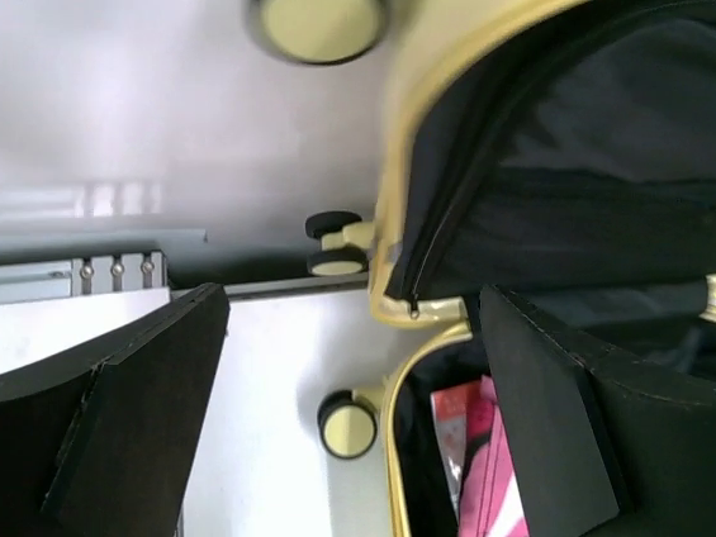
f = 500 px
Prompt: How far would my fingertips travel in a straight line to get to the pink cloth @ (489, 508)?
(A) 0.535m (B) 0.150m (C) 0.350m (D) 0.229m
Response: C

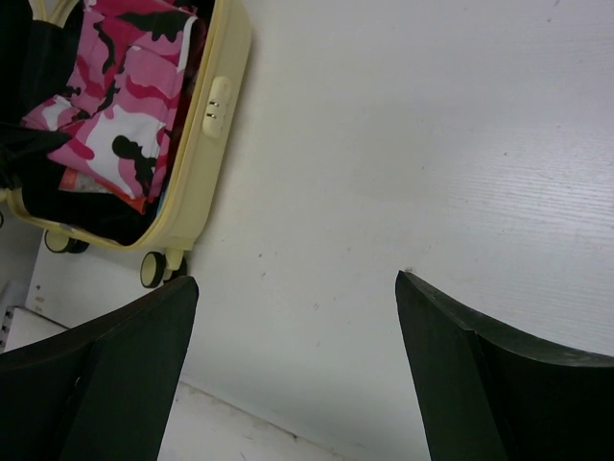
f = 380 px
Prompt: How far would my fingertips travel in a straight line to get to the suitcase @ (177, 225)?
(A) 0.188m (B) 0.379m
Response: B

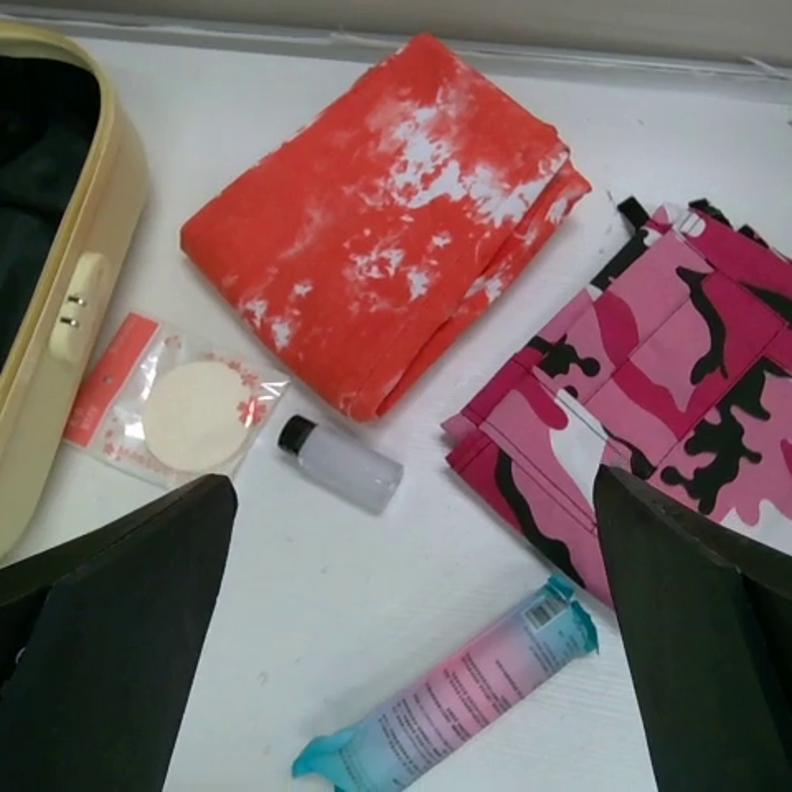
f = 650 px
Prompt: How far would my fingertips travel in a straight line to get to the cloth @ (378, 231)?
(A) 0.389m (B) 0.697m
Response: A

